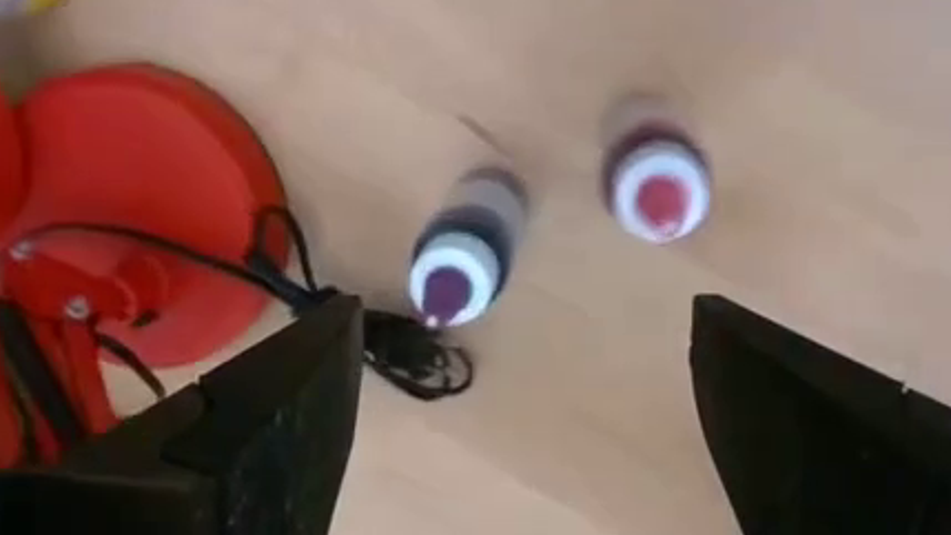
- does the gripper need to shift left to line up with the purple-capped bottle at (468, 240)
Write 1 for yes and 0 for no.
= 1
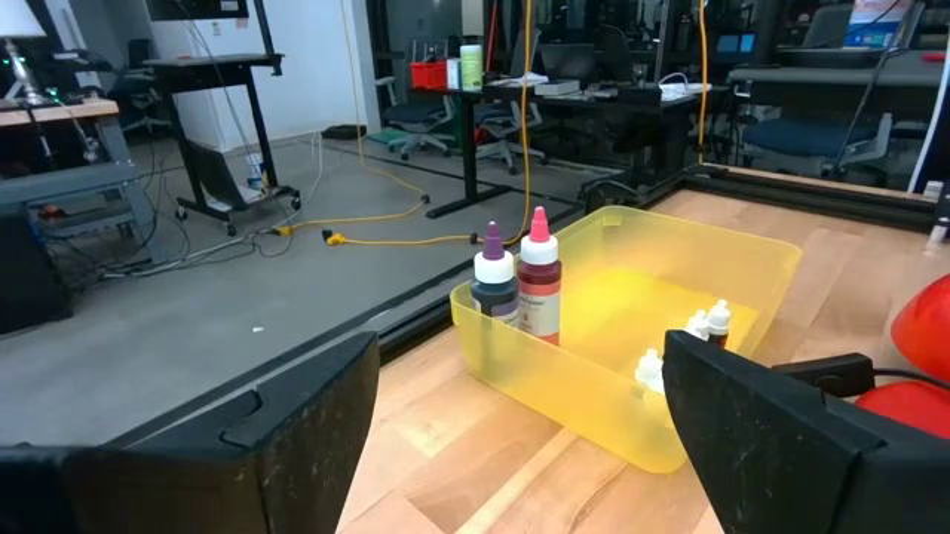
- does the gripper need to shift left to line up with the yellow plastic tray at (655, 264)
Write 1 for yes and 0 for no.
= 0
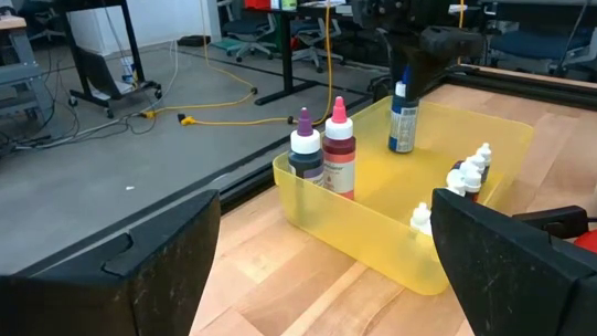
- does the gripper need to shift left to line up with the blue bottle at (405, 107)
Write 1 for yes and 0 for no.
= 0
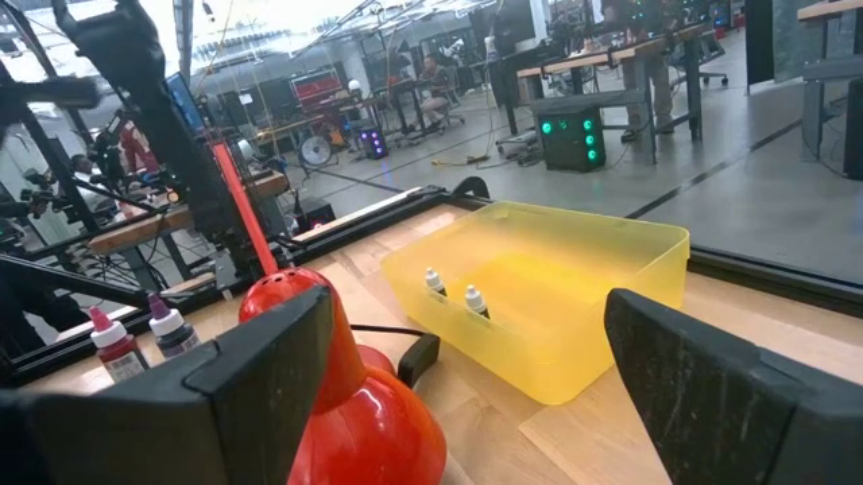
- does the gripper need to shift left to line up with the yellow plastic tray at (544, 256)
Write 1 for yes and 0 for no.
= 0
